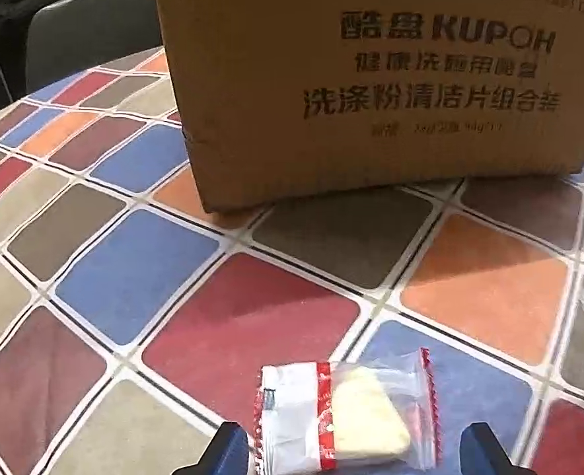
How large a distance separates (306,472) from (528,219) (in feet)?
0.56

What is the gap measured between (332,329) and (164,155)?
0.17 m

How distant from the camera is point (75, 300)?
180 millimetres

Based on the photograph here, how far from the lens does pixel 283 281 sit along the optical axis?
0.571ft

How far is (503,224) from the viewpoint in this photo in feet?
0.62

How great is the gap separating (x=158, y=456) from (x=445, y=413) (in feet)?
0.34

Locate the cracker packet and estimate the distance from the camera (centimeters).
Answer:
(343, 422), 11.8 centimeters

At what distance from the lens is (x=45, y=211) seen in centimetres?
23.8

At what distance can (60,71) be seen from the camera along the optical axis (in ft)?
1.65

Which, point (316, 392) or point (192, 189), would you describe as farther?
point (192, 189)

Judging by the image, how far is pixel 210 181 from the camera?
18.5 centimetres

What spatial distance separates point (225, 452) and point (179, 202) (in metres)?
0.15

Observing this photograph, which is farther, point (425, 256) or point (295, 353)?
point (425, 256)

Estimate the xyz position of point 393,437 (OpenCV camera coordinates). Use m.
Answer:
(0.031, 0.062, 0.113)

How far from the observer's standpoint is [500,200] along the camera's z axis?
20.3cm

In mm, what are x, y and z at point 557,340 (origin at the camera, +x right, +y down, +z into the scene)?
(110, 39, 140)

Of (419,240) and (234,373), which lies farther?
(419,240)

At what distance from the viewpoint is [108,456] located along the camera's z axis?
0.12 meters
